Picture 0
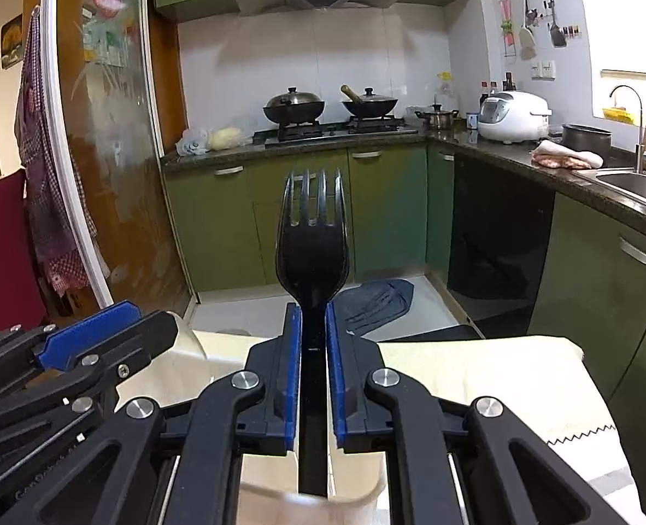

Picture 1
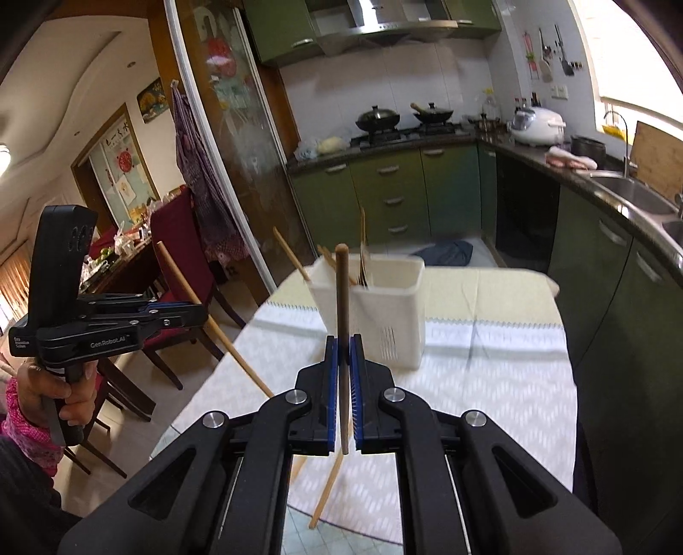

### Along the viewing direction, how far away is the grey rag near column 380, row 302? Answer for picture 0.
approx. 168.4 cm

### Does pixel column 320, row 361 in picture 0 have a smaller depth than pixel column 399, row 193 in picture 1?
yes

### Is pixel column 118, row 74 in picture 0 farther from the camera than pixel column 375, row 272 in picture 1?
yes

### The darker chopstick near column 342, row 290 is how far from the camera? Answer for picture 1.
approx. 10.9 cm

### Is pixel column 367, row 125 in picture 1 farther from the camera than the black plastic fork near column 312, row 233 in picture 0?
yes

